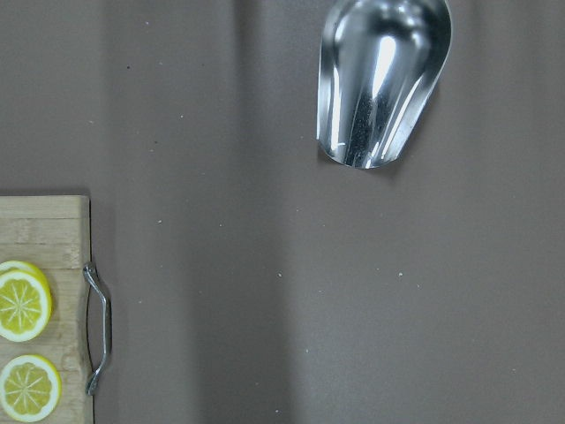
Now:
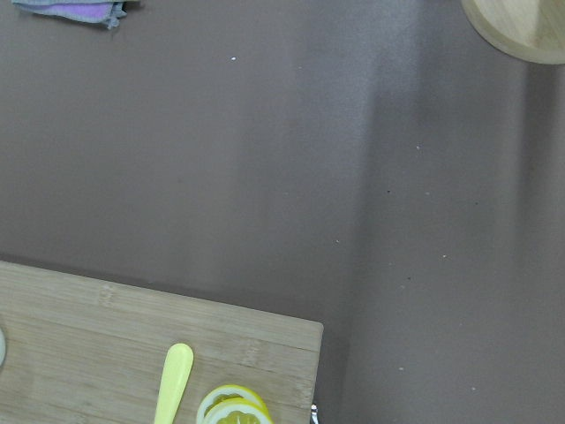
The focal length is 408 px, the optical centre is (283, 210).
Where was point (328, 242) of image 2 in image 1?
[84, 124]
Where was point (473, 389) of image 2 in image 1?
[221, 226]
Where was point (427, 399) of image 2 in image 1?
[185, 243]
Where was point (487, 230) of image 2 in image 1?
[215, 86]
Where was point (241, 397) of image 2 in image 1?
[16, 269]
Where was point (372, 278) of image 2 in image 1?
[125, 148]
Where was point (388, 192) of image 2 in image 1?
[128, 68]
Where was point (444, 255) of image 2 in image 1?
[182, 116]
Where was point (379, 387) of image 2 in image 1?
[145, 241]
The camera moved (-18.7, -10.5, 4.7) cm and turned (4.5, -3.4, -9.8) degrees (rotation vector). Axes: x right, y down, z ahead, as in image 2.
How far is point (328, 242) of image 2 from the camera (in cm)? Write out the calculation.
In image 1: (84, 124)
Lens distortion: small
Without the rotation = (84, 124) rotated by (-4.5, 3.4, 9.8) degrees = (130, 129)
Shift in x = 130 - 328 = -198 px
Pixels from centre = 130 - 283 = -153 px
Depth = (focal length × move right - pixels from centre × move ahead) / shift = (408 × (-18.7) - (-153) × 4.7) / (-198) = (-7629.6 - (-719.1)) / (-198) = -6910.5 / (-198) = 34.9 cm
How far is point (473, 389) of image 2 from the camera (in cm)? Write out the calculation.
In image 1: (221, 226)
Lens distortion: small
Without the rotation = (221, 226) rotated by (-4.5, 3.4, 9.8) degrees = (241, 249)
Shift in x = 241 - 473 = -232 px
Pixels from centre = 241 - 283 = -42 px
Depth = (focal length × move right - pixels from centre × move ahead) / shift = (408 × (-18.7) - (-42) × 4.7) / (-232) = (-7629.6 - (-197.4)) / (-232) = -7432.2 / (-232) = 32.0 cm
